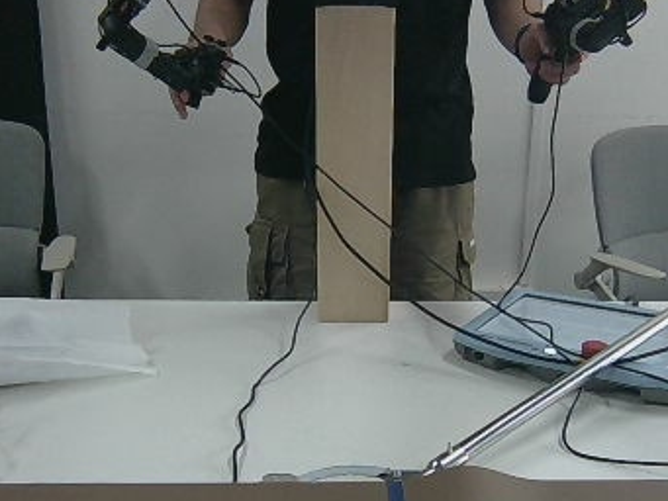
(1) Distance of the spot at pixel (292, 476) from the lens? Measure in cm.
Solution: 77 cm
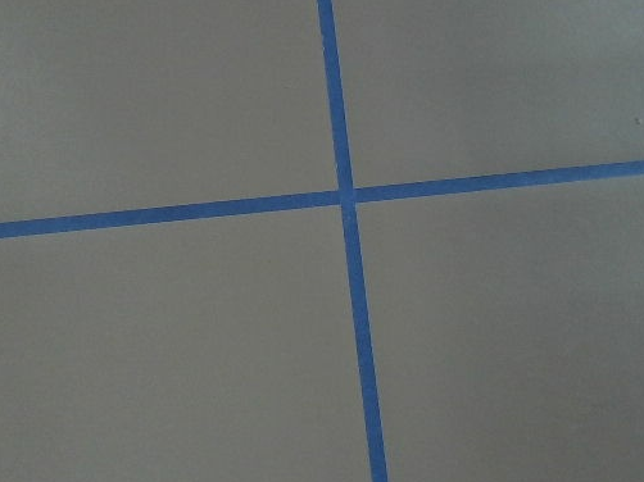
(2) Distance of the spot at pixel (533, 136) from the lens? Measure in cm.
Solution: 41 cm
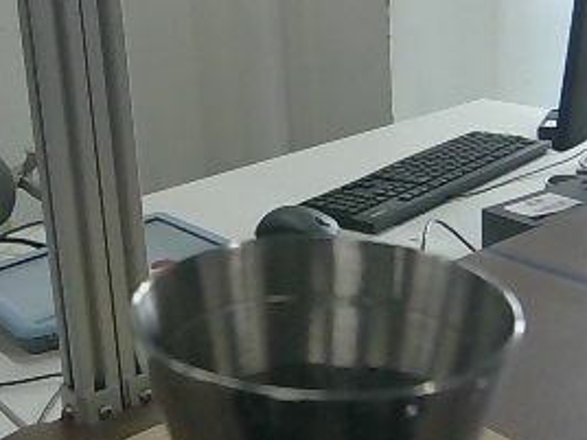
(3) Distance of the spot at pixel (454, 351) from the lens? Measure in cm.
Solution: 19 cm
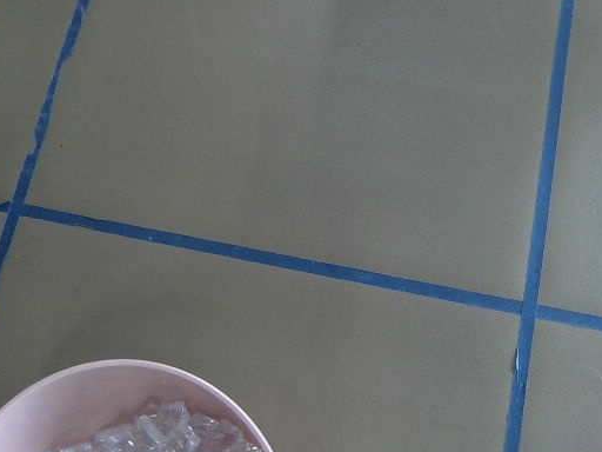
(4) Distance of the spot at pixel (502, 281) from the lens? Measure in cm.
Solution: 40 cm
